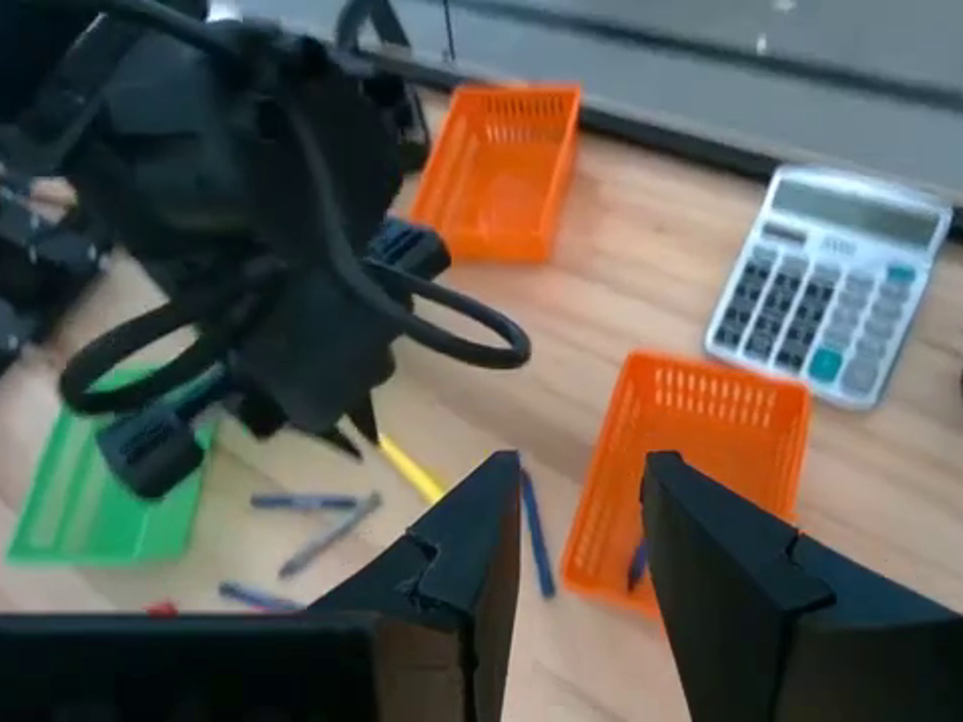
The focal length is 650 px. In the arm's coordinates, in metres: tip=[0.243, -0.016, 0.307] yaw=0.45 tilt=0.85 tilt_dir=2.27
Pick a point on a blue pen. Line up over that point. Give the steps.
Blue pen: at (542, 560)
Spot straight below the gripper: (688, 628)
Gap right in the picture ≈ -0.088 m
Gap up in the picture ≈ 0.043 m
Picture right, in the arm's axes = (cos(yaw), sin(yaw)) = (cos(0.45), sin(0.45)) = (0.900, 0.435)
Picture up, in the arm's axes = (-sin(yaw), cos(yaw)) = (-0.435, 0.900)
Move = gap right · picture right + gap up · picture up = -0.088 · (0.900, 0.435) + 0.043 · (-0.435, 0.900) = (-0.098, 0.000) m
Target = tip + move = (0.243, -0.016) + (-0.098, 0.000) = (0.145, -0.016) m
Length of the move = √((-0.098)² + 0.000²) = 0.098 m
Already lined up (within 0.02 m)? 0.098 ≥ 0.02, so no
